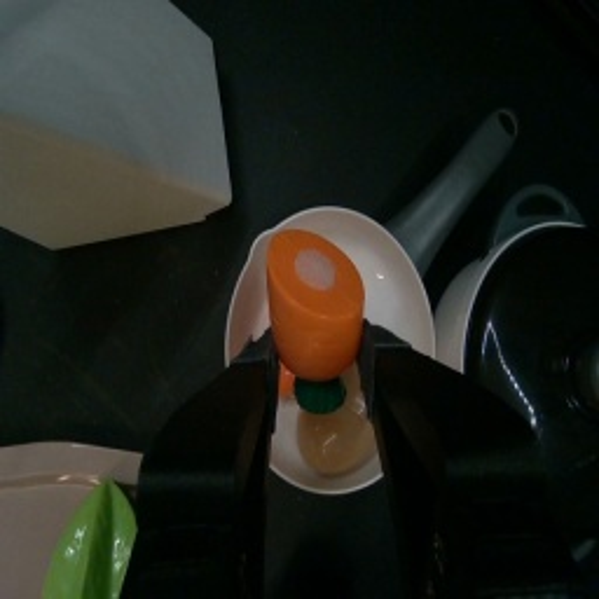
Input: Is the small pale-lined pan at (394, 288) more than 30 cm from where the picture was taken? Answer yes or no.
Output: No
Input: For the log: distance between the spot at (342, 178) and the small pale-lined pan at (394, 288)? Reply in plain English.
Output: The distance separating the spot at (342, 178) and the small pale-lined pan at (394, 288) is roughly 6.4 cm.
Input: Does the camera see the spot at (349, 78) from a shorter distance than the spot at (202, 83)? Answer yes or no.
Output: No
